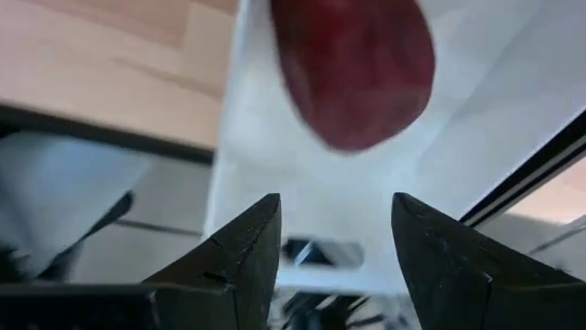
How far is the spot at pixel (457, 180) from the spot at pixel (187, 118) in millimetres?
171 millimeters
How far is the spot at pixel (70, 45) from the spot at pixel (57, 76) in millimetres?
24 millimeters
How far is the spot at pixel (274, 252) from the spot at pixel (458, 19) in millimetres?
144 millimeters
What's the depth of the spot at pixel (70, 45) in this frame in millimetres?
177 millimeters
Which of the spot at pixel (57, 76) and the spot at pixel (458, 19) is at the greater distance from the camera?
The spot at pixel (57, 76)
Which is further into the scene, the spot at pixel (470, 78) or the spot at pixel (274, 252)?
The spot at pixel (470, 78)
